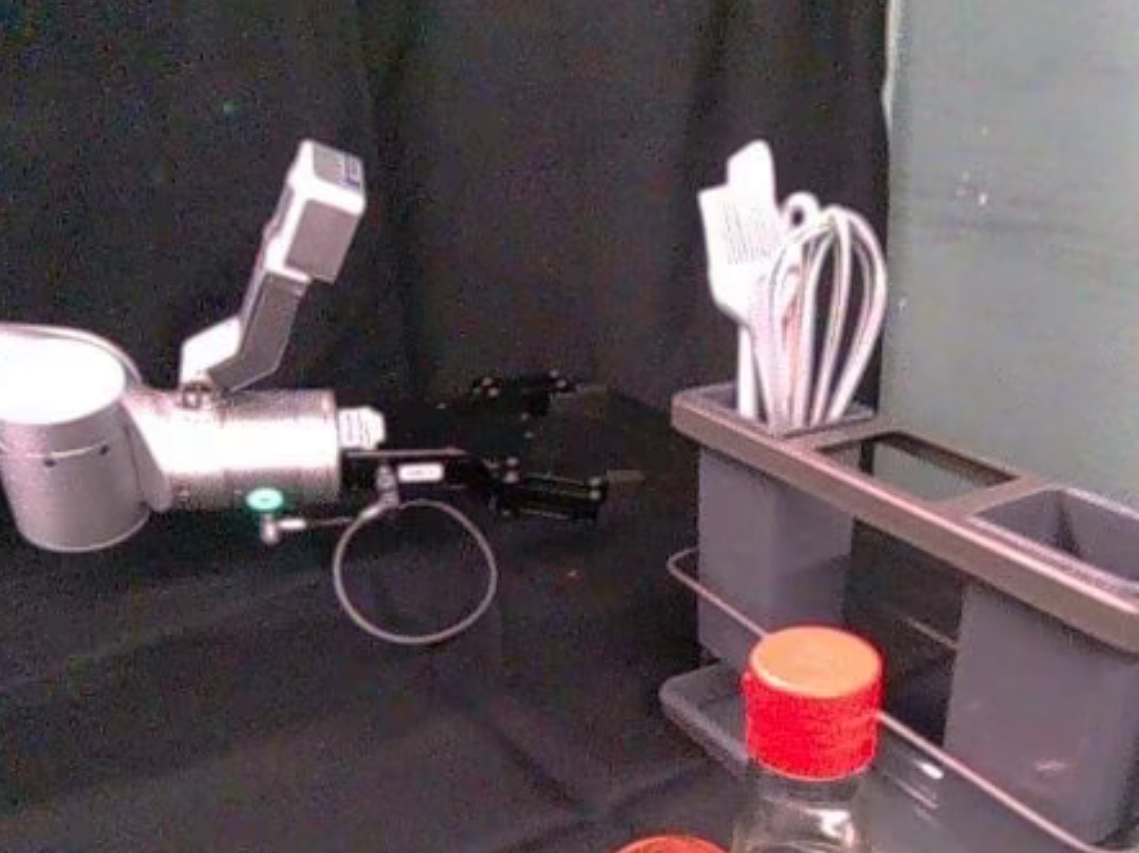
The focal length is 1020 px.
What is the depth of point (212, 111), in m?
0.772
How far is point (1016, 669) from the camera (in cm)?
31.7
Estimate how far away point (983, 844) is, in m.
0.349
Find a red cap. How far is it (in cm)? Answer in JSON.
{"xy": [811, 674], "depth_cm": 21.9}
